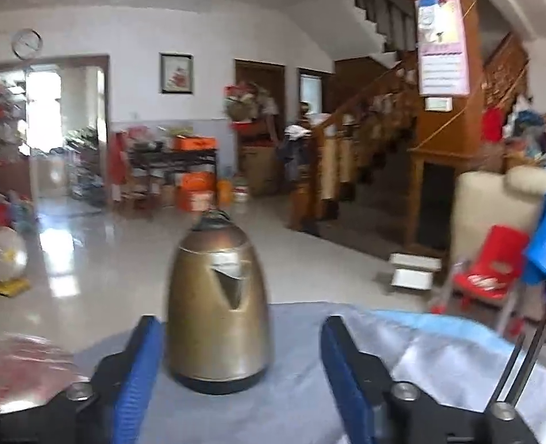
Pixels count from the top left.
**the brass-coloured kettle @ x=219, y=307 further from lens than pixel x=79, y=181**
no

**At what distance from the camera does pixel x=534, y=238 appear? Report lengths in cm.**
116.8 cm.

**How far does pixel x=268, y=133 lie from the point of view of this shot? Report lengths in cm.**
The depth is 536.4 cm.

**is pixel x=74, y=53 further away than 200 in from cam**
no

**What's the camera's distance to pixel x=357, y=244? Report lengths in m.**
It's about 2.870 m away.

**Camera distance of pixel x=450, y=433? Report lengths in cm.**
Roughly 6.3 cm from the viewpoint.

